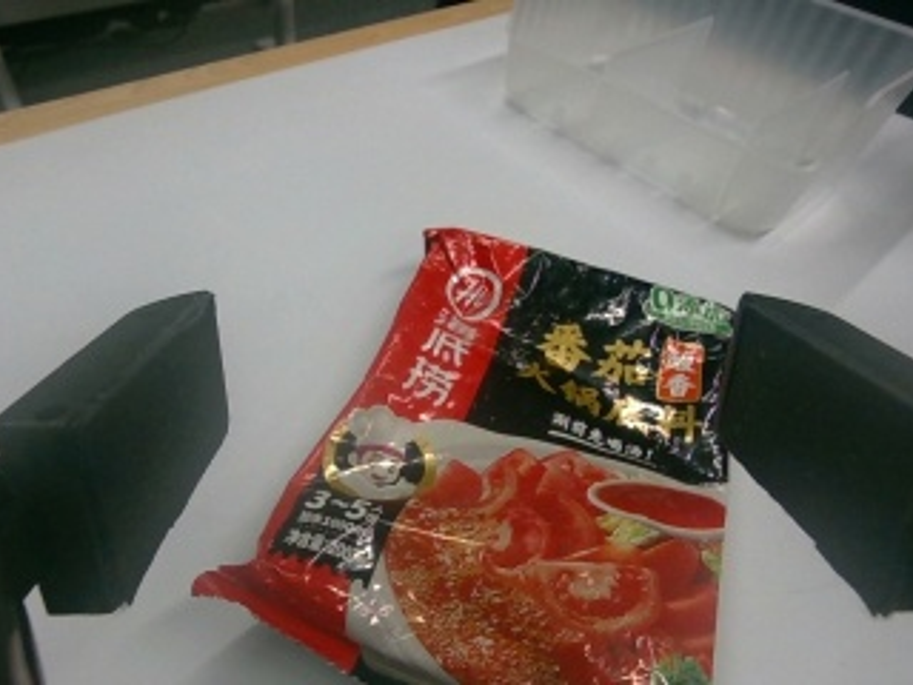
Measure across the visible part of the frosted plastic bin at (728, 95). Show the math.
True size: about 21.2 cm
Edges: (532, 117), (888, 117)
Apparent size = 888 - 532 = 356 px
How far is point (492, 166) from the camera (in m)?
0.402
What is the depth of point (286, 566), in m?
0.181
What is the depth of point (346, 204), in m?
0.360
